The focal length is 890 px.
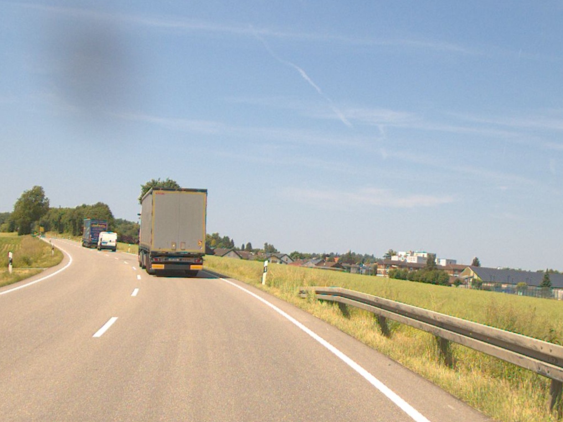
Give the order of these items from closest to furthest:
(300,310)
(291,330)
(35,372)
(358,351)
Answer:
(35,372) → (358,351) → (291,330) → (300,310)

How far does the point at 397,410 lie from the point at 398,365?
3.38m

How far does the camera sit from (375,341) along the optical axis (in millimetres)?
14780

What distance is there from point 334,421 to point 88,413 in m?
2.30

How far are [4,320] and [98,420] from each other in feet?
35.5

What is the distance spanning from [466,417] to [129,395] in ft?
11.2

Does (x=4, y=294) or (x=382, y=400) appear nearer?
(x=382, y=400)

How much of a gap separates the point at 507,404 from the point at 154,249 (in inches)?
1284

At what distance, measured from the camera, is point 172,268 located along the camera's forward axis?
40.4 metres

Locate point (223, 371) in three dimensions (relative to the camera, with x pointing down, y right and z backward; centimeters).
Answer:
(191, -73, -1107)

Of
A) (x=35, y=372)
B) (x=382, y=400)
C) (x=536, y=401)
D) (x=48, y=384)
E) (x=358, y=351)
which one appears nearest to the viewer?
(x=536, y=401)

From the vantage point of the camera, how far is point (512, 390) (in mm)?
9178

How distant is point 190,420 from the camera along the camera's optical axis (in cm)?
807

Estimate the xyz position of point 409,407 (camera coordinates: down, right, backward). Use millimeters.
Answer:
(1832, 1250, -8727)

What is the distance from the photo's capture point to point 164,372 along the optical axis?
35.5ft

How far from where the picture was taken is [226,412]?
8.23m

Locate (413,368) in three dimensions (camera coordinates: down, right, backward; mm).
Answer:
(1980, 1736, -11773)

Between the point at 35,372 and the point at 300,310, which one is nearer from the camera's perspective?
the point at 35,372

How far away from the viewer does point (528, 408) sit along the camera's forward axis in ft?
27.5

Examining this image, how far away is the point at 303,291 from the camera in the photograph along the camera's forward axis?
78.2 ft

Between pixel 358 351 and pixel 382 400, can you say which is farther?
pixel 358 351

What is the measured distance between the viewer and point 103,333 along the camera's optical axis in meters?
15.7

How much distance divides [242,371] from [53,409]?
3.30m
